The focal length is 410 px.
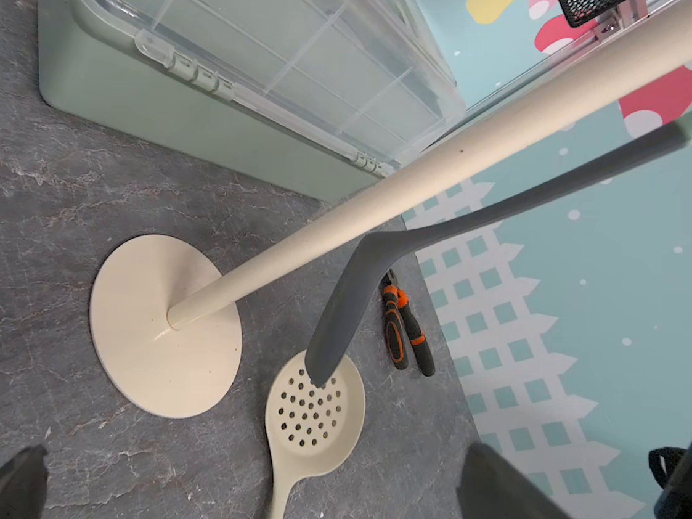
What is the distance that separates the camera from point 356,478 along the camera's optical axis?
0.432 m

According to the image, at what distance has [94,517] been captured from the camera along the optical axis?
0.219m

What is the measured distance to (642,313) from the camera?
70.7cm

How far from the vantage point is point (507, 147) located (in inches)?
7.36

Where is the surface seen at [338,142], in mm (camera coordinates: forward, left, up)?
(435, 11, 115)

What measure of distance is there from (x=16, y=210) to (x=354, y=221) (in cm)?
22.4

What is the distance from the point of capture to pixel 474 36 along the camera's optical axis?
69.5 cm

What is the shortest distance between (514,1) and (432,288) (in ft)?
1.529

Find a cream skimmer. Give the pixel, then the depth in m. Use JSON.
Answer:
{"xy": [316, 412], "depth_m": 0.385}

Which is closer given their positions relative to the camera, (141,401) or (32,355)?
(32,355)

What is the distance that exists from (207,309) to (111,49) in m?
0.178

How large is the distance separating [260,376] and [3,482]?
31.1cm

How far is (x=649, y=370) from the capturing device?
69.3cm

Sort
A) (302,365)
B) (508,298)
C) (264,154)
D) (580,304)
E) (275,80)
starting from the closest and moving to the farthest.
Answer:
(275,80) → (302,365) → (264,154) → (580,304) → (508,298)

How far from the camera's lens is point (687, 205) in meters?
0.700

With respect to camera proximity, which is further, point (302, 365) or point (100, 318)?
point (302, 365)

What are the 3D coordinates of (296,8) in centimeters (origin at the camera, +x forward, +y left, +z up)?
(29.0, 3.7, 17.0)

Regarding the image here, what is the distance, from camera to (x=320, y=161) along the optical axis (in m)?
0.458
